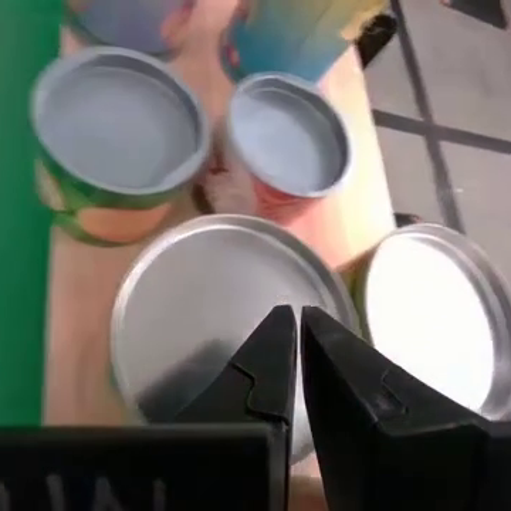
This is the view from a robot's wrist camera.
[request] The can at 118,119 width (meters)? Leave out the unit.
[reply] 0.058
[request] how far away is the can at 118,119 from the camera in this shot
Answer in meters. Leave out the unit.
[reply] 0.162
